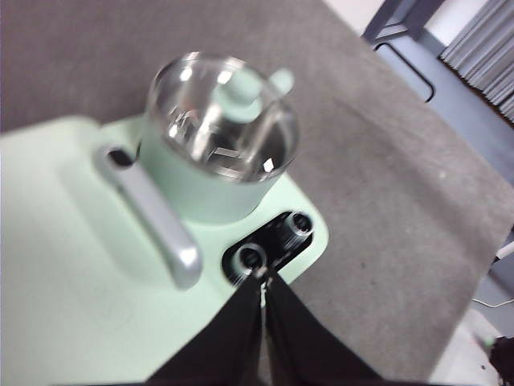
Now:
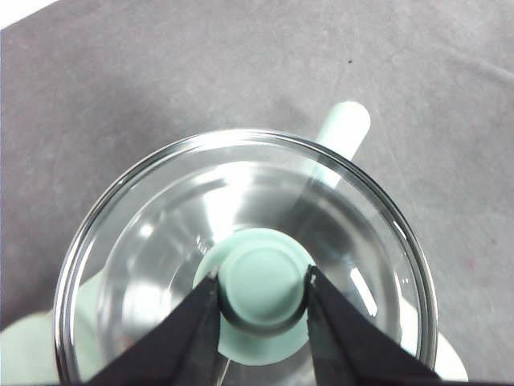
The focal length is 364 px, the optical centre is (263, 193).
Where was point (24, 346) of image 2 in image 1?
[74, 131]
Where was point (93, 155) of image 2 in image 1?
[100, 80]
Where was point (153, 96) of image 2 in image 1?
[147, 61]
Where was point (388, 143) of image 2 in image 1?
hidden
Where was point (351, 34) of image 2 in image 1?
[278, 69]
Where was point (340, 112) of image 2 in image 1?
[275, 75]
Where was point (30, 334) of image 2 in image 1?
[78, 127]
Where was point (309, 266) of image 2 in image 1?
moved
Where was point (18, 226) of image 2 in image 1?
[38, 104]
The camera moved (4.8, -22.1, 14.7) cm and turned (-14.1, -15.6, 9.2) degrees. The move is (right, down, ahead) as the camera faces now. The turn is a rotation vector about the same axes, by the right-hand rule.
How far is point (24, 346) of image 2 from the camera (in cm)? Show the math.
Match in image 1: (74, 131)
Lens distortion: small
With the camera's turn undone = (74, 131) rotated by (14.1, 15.6, -9.2) degrees = (165, 67)
Disparity in y = 67 − 346 = -279 px
Pixels from centre = 67 − 193 = -126 px
Depth = (focal length × move down − pixels from centre × move ahead) / disparity = (364 × (-22.1) − (-126) × 14.7) / (-279) = (-8044.4 − (-1852.2)) / (-279) = -6192.2 / (-279) = 22.2 cm
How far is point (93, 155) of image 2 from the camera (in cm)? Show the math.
Match in image 1: (100, 80)
Lens distortion: small
With the camera's turn undone = (100, 80) rotated by (14.1, 15.6, -9.2) degrees = (175, 9)
Disparity in y = 9 − 155 = -146 px
Pixels from centre = 9 − 193 = -184 px
Depth = (focal length × move down − pixels from centre × move ahead) / disparity = (364 × (-22.1) − (-184) × 14.7) / (-146) = (-8044.4 − (-2704.8)) / (-146) = -5339.6 / (-146) = 36.6 cm
